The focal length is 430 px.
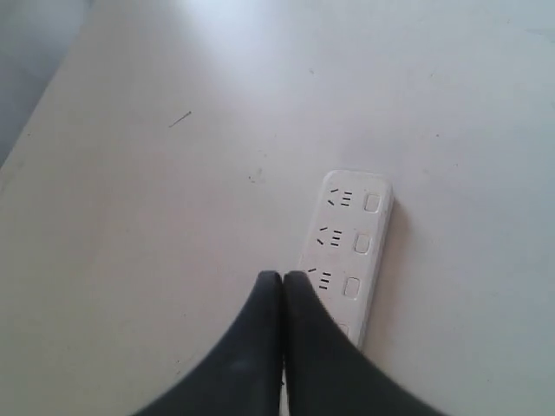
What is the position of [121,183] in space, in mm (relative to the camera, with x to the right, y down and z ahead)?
(-201, -7, 558)

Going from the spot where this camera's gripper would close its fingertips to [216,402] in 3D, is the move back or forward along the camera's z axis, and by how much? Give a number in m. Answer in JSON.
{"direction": "back", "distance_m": 0.058}

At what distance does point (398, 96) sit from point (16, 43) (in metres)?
0.562

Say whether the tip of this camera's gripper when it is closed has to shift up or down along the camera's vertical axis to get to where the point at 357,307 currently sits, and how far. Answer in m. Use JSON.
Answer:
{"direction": "down", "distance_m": 0.071}

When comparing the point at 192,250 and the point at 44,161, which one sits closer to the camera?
the point at 192,250

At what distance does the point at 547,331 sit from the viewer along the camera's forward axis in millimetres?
343

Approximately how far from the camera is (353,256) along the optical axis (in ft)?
1.301

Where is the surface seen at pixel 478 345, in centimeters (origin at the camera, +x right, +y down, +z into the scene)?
(16.6, 12.8, 35.3)

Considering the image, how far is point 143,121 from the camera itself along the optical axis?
1.977ft

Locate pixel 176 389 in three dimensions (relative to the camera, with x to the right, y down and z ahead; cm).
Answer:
(-1.5, 3.1, 6.6)

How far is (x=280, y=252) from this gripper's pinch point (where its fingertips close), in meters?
0.331

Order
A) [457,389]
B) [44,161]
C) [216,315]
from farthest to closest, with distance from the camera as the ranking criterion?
1. [44,161]
2. [216,315]
3. [457,389]

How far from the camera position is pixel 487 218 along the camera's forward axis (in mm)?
400

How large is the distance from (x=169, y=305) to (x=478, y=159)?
35.3cm

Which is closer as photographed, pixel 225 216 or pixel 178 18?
pixel 225 216

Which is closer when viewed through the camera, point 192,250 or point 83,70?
point 192,250

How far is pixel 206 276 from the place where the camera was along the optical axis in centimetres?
46.0

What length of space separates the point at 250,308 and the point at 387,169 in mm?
387

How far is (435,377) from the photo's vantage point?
35.2 cm

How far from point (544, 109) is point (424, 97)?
0.384 ft

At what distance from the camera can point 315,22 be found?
0.606 m

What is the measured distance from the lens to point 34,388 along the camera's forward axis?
456mm

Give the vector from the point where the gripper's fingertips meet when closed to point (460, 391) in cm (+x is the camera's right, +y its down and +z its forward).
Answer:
(14.4, 12.9, 22.2)

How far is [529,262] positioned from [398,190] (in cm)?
13.1

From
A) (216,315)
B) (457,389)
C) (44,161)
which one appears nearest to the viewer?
(457,389)

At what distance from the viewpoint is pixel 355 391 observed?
65 millimetres
